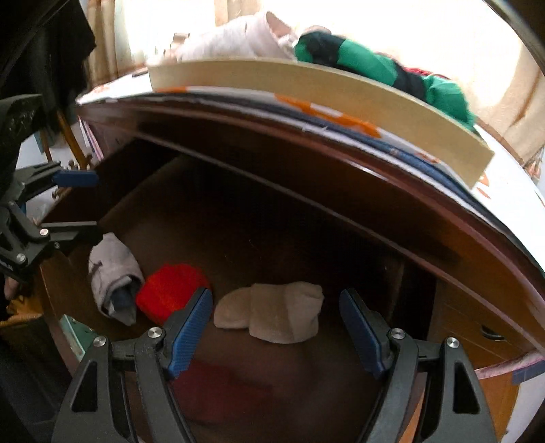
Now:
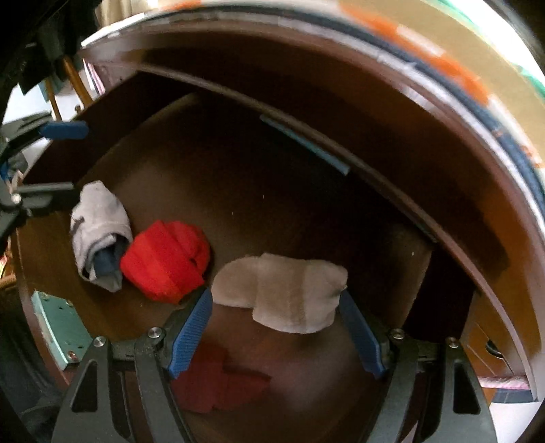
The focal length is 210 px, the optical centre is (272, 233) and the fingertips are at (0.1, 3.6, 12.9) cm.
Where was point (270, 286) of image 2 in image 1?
[261, 306]
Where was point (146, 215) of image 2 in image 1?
[153, 262]
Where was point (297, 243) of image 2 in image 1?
[280, 272]
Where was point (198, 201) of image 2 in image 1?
[197, 247]
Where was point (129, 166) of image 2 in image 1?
[134, 221]
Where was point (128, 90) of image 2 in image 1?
[128, 154]
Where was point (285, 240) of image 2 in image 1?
[270, 271]
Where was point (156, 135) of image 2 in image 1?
[155, 194]
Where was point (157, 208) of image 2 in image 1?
[162, 255]
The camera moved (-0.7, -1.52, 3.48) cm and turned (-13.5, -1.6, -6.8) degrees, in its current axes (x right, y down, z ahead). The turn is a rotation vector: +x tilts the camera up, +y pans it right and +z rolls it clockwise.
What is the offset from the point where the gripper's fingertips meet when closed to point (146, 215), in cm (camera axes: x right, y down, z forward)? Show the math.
In image 1: (153, 262)
Lens distortion: too large to triangulate
Depth ≈ 16.0 cm
Right of the camera ≈ -11.1 cm
Down from the camera ≈ -1.6 cm
Offset = (right, down, depth) - fingertips = (-11.1, -1.6, 16.0) - (0.1, 3.6, 12.9) = (-11.2, -5.2, 3.1) cm
Between the fingers? no
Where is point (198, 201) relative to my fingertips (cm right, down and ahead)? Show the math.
In image 1: (197, 247)
Lens distortion: too large to triangulate
Depth ≈ 16.6 cm
Right of the camera ≈ -6.2 cm
Down from the camera ≈ -2.7 cm
Offset = (right, down, depth) - fingertips = (-6.2, -2.7, 16.6) - (0.1, 3.6, 12.9) = (-6.3, -6.3, 3.7) cm
Between the fingers? no
